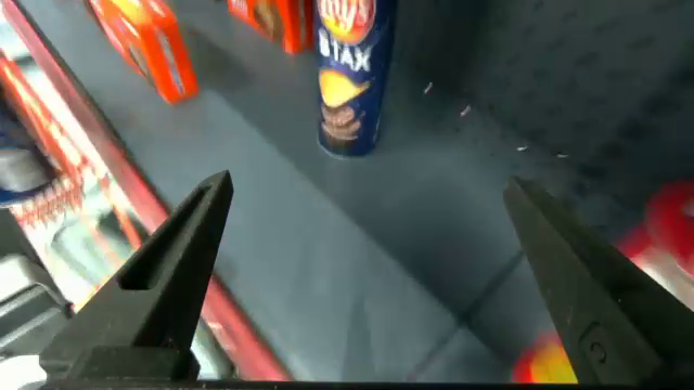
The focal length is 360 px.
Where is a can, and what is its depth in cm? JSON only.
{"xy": [355, 22], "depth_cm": 26.0}
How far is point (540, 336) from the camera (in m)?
0.271
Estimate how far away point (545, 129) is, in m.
0.333
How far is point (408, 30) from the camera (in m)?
0.395
